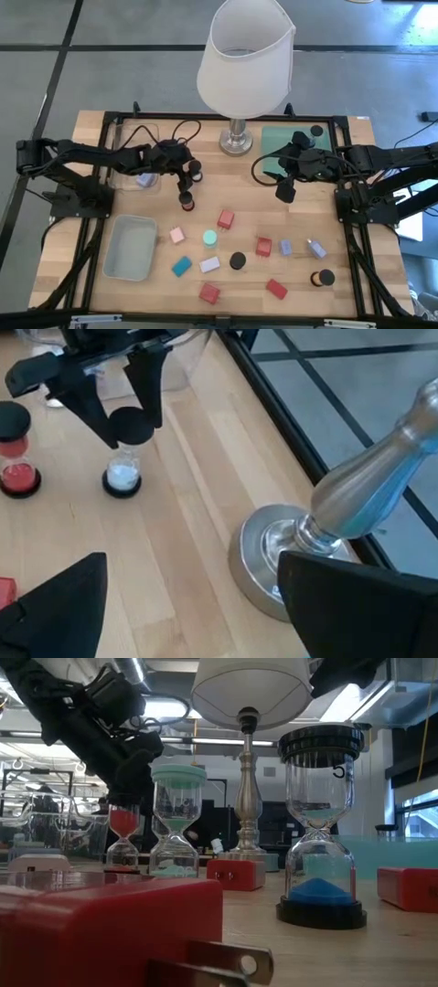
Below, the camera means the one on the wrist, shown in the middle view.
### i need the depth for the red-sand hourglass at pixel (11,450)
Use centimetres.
34 cm

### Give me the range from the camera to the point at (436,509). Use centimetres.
195 cm

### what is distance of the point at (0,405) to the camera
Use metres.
0.33 m

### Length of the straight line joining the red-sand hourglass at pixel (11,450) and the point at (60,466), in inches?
4 in

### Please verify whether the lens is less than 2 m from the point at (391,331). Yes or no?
no

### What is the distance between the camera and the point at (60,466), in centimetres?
43 cm

